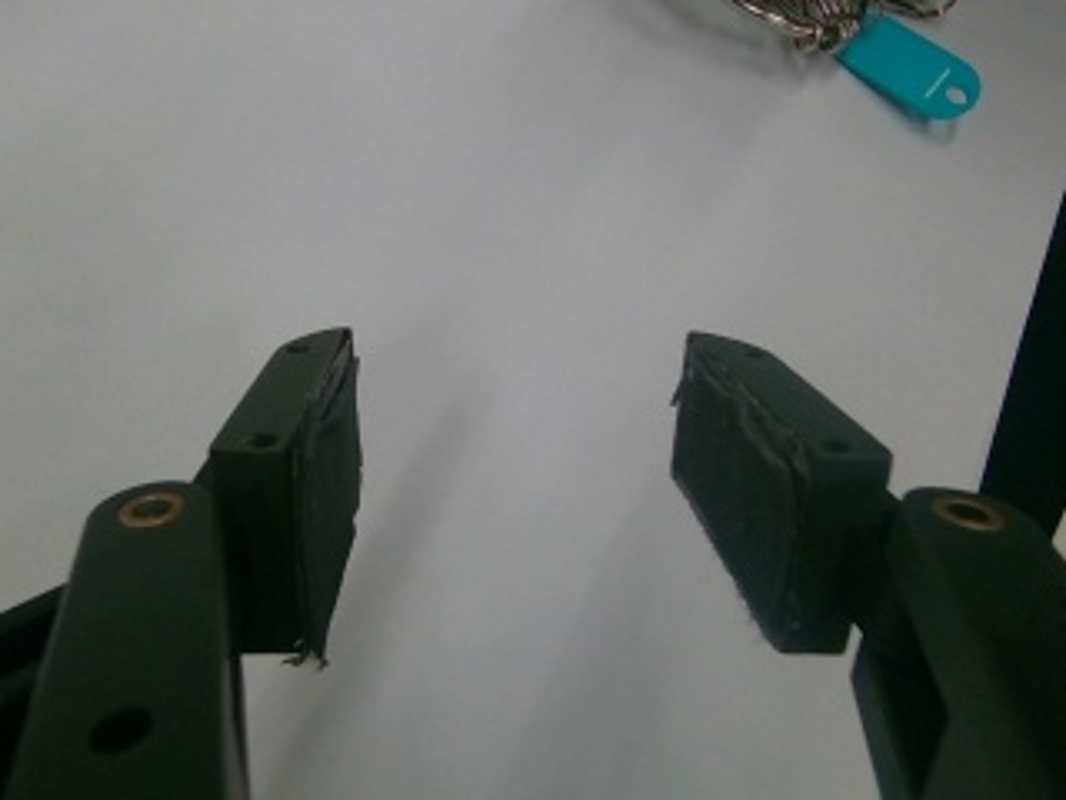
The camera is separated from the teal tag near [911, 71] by 22.7 cm.
